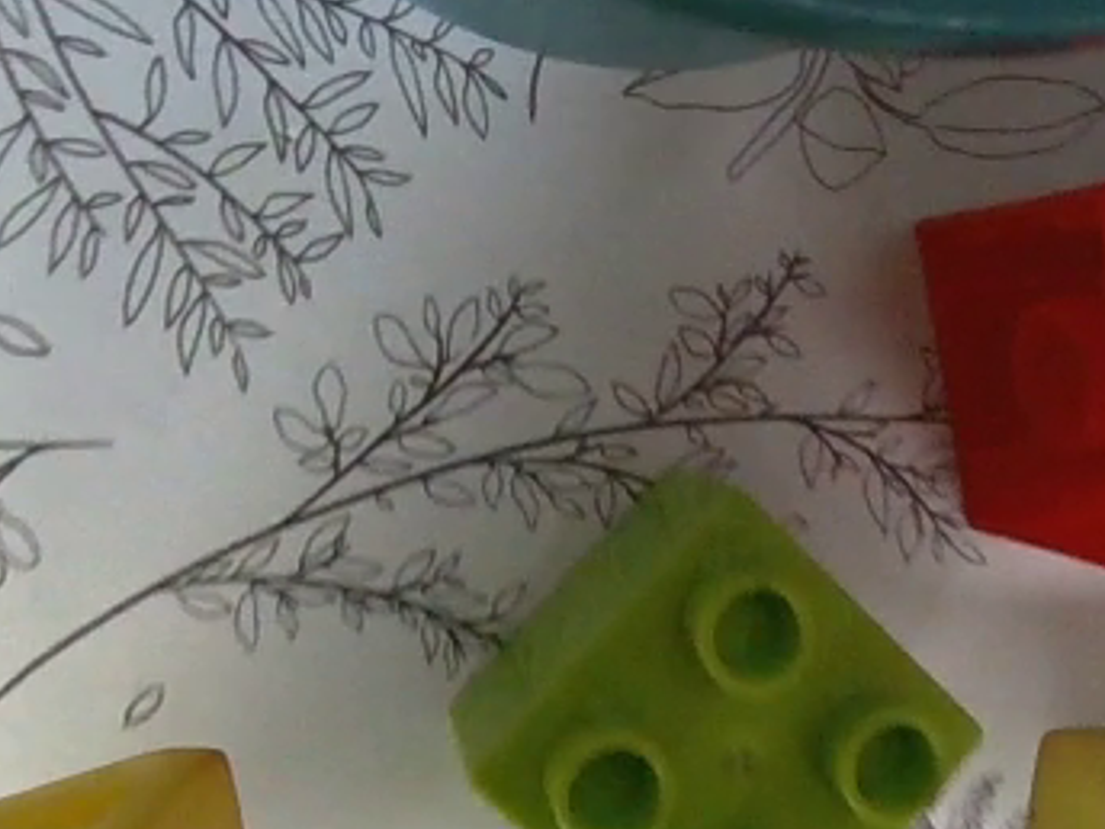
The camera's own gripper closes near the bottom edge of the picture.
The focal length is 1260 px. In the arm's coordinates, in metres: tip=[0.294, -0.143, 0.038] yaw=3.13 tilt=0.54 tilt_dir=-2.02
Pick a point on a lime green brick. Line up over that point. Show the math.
Lime green brick: at (705, 730)
Where the gripper would land: (635, 803)
Gap right in the picture: about 0.005 m
Gap up in the picture: about 0.005 m
Picture right, in the arm's axes = (cos(yaw), sin(yaw)) = (cos(3.13), sin(3.13)) = (-1.000, 0.012)
Picture up, in the arm's axes = (-sin(yaw), cos(yaw)) = (-0.012, -1.000)
Move = gap right * picture right + gap up * picture up = 0.005 * (-1.000, 0.012) + 0.005 * (-0.012, -1.000) = (-0.005, -0.005) m
New position = tip + move = (0.294, -0.143) + (-0.005, -0.005) = (0.289, -0.148) m
Length of the move = sqrt((-0.005)^2 + (-0.005)^2) = 0.007 m
Lined up before moving (within 0.02 m)? 0.007 < 0.02, so yes
